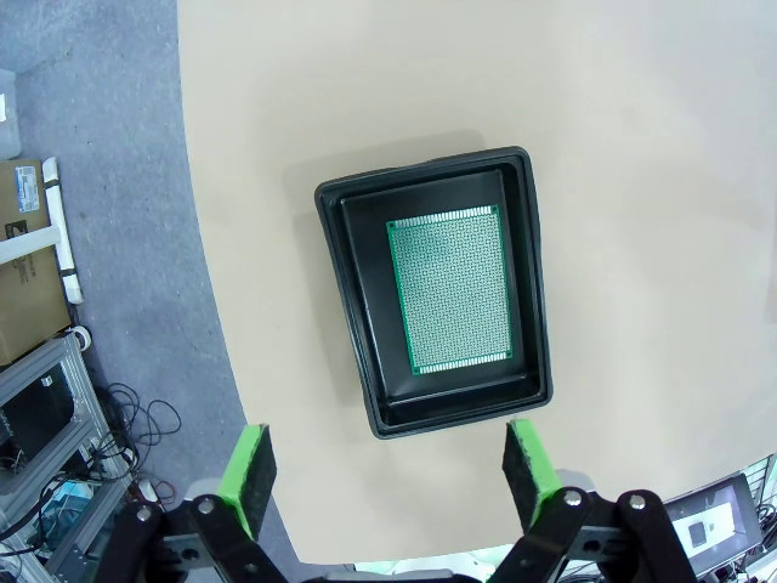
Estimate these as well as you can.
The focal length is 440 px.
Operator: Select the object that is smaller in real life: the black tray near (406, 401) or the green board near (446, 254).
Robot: The green board
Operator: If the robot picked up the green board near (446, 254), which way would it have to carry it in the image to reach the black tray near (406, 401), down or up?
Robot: Down
